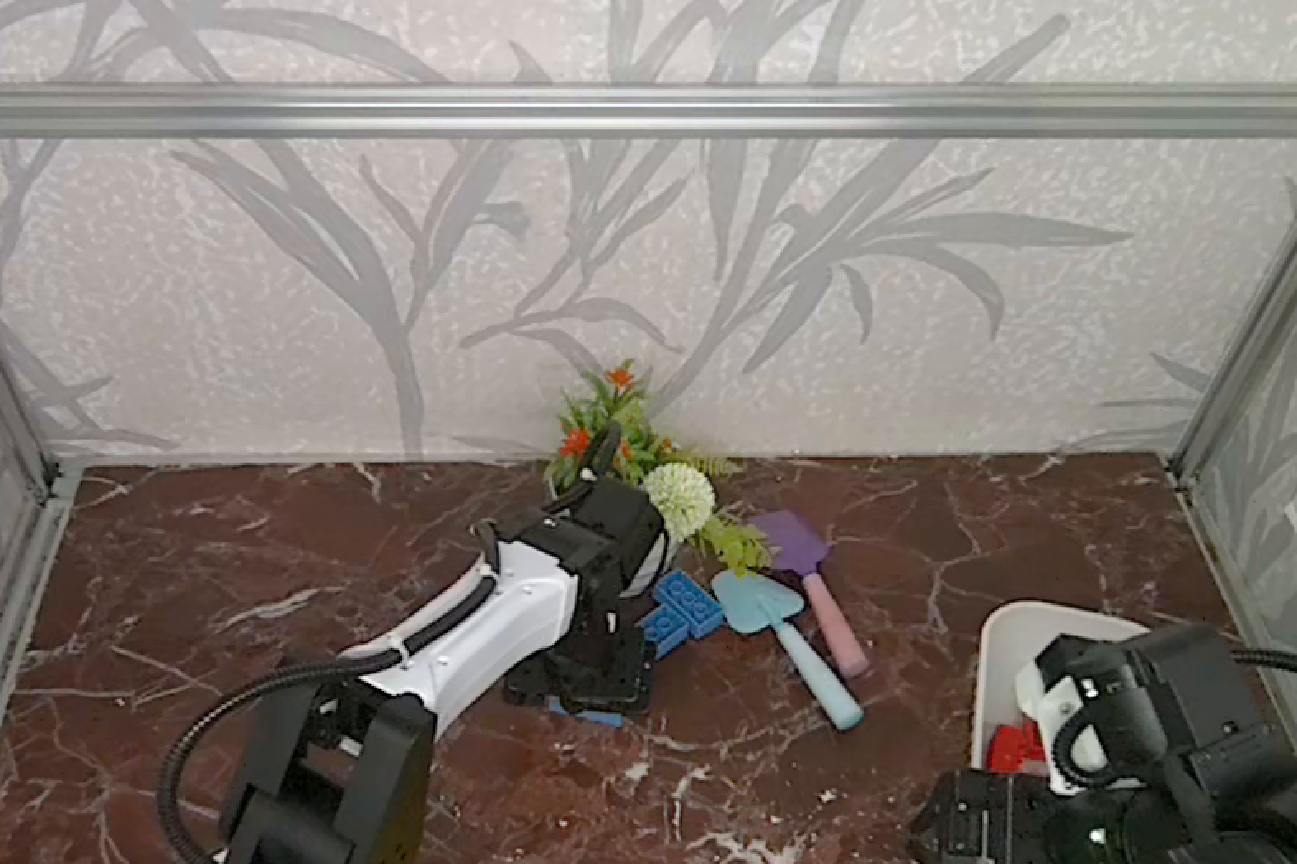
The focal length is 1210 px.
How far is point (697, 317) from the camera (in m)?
1.147
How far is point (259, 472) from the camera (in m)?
1.233
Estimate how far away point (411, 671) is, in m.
0.655
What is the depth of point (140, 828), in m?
0.976
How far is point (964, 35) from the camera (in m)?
0.942
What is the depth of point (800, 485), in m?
1.216
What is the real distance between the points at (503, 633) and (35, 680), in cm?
56.5
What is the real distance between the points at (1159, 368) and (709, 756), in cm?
60.8
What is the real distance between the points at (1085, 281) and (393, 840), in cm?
85.6
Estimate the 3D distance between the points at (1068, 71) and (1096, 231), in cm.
16.5
